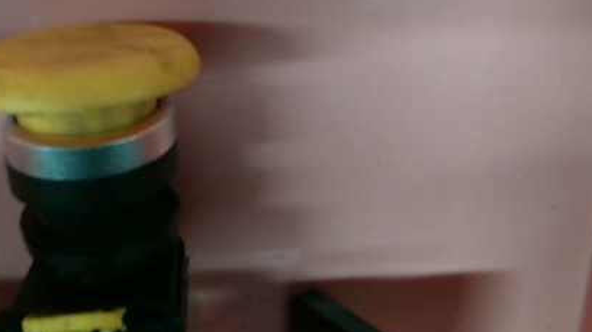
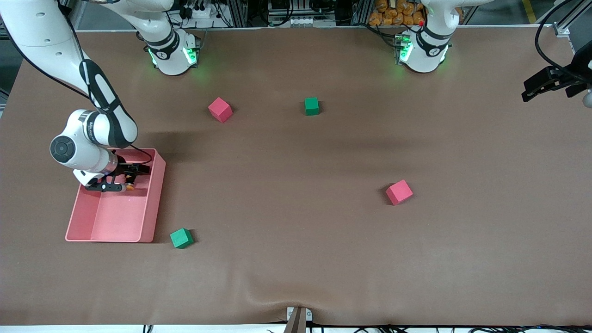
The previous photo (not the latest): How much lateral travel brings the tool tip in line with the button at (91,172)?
Should be 0.4 in to the left.

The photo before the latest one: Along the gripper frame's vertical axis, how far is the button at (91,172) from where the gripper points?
Jog 2.1 in up.

